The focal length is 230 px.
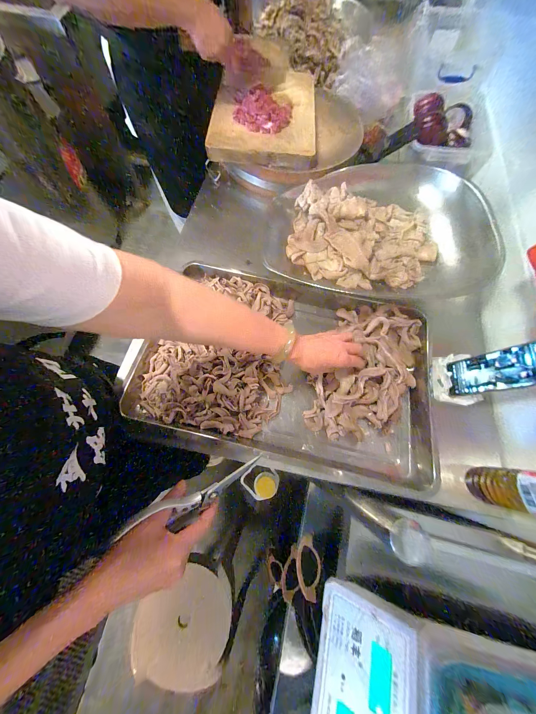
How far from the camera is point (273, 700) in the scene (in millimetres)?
589

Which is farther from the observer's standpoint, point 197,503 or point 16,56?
point 16,56

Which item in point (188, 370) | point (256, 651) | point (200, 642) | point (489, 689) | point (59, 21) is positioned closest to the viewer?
point (489, 689)

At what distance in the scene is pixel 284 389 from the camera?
0.496 meters

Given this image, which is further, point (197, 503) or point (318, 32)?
point (318, 32)

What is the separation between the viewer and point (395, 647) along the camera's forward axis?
0.262 m

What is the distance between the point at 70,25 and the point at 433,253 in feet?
5.749

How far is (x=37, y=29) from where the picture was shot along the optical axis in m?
1.017

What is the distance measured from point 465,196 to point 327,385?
583 mm

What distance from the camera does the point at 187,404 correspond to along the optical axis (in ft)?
1.487

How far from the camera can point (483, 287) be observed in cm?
54.5

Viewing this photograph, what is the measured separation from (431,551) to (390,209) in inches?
33.02

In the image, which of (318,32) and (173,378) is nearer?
(173,378)

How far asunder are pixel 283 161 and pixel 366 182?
0.253 m

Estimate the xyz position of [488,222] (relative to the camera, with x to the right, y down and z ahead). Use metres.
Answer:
(0.508, -0.311, 0.537)

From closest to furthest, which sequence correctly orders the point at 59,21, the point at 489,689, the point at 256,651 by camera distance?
the point at 489,689 < the point at 256,651 < the point at 59,21

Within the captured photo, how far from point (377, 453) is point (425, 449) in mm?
89

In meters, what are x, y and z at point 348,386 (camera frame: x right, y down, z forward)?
(0.155, 0.058, 0.450)

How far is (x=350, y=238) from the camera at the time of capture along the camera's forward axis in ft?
1.874

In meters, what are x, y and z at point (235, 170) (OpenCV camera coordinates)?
(-0.099, -0.573, 0.716)

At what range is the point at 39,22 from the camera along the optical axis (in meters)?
1.009

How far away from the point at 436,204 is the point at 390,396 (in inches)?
21.04

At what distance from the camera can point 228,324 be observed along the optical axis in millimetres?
315
